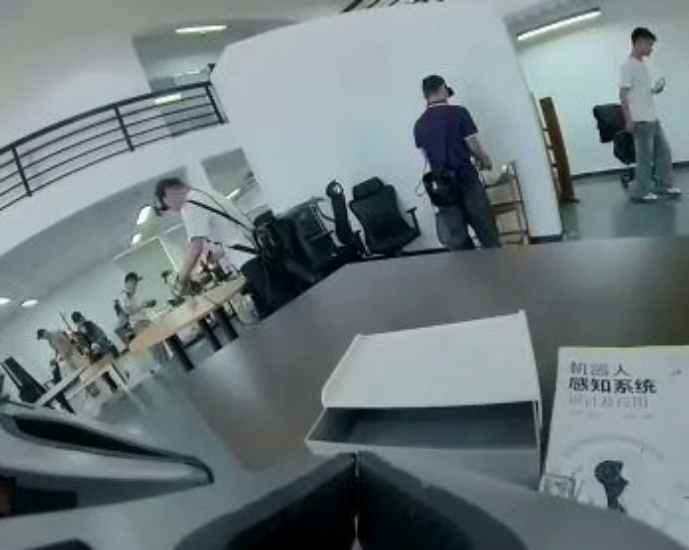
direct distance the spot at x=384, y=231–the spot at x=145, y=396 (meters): 3.34
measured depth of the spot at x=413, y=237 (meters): 2.84
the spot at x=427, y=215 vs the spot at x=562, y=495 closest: spot at x=562, y=495
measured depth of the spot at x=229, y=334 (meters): 2.10
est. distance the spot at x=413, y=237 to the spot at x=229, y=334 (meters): 1.87
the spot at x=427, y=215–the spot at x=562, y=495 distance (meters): 2.95
